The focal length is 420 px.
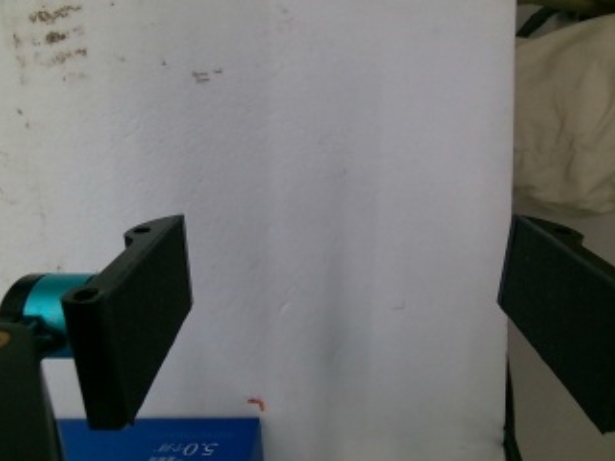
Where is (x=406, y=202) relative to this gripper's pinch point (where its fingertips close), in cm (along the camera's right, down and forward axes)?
(4.3, -2.2, 11.2)

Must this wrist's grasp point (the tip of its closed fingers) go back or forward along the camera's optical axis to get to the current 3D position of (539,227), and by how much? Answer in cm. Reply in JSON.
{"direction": "back", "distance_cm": 2.0}

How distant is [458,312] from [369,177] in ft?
0.297

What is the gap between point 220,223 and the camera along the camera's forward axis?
23.2cm

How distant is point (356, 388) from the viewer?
0.796ft

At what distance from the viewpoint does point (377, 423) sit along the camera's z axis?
0.245 m

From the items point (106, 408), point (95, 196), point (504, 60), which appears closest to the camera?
point (106, 408)

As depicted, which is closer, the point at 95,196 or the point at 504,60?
the point at 504,60

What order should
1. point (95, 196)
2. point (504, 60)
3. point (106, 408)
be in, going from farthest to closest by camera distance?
point (95, 196), point (504, 60), point (106, 408)

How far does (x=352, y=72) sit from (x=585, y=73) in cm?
22.4

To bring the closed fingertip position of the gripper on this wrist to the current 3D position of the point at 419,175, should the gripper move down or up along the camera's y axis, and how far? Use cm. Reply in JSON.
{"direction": "up", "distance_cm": 3.7}

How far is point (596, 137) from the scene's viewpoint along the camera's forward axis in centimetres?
32.0

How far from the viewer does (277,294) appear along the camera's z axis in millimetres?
236

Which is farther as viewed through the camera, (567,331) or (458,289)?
(458,289)

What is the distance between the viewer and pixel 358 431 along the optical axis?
0.247 m

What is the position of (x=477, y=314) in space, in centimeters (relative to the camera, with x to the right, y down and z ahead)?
(9.5, 4.7, 23.2)

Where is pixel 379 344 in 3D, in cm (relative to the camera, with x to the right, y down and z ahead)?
(4.1, 6.5, 23.8)

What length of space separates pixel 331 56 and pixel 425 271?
126 millimetres

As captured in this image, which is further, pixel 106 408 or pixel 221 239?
pixel 221 239

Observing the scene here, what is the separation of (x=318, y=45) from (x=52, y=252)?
0.618ft

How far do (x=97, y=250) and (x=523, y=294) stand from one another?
22.1 centimetres

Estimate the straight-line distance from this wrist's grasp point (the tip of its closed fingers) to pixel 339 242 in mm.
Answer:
117

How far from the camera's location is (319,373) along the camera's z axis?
0.795ft

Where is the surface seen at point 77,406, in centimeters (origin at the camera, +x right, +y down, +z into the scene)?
(-14.0, 10.7, 25.3)

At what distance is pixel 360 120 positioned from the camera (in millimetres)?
220

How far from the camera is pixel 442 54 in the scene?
0.698 feet

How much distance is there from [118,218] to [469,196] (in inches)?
7.64
